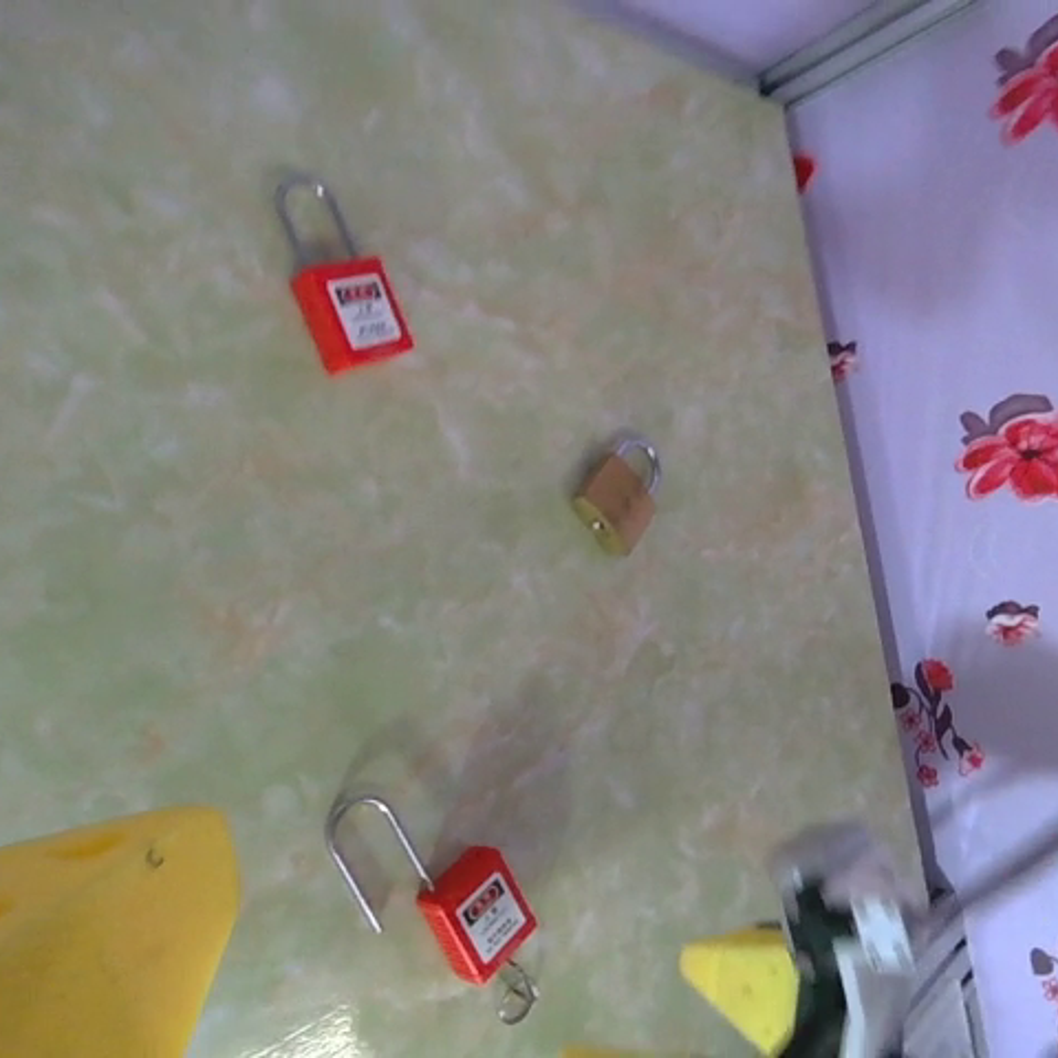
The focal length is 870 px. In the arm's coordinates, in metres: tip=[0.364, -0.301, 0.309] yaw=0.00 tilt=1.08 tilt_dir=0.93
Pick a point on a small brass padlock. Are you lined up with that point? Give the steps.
Small brass padlock: at (616, 497)
Spot straight below the gripper: (9, 770)
Gap right in the image ≈ 0.258 m
Gap up in the image ≈ 0.157 m
Image right, in the arm's axes = (cos(yaw), sin(yaw)) = (cos(0.00), sin(0.00)) = (1.000, 0.000)
Image up, in the arm's axes = (-sin(yaw), cos(yaw)) = (0.000, 1.000)
Move = gap right * image right + gap up * image up = 0.258 * (1.000, 0.000) + 0.157 * (0.000, 1.000) = (0.258, 0.157) m
Goal = tip + move = (0.364, -0.301) + (0.258, 0.157) = (0.622, -0.144) m
Distance to move = sqrt(0.258^2 + 0.157^2) = 0.302 m
Lined up (within 0.02 m)? 0.302 >= 0.02, so no
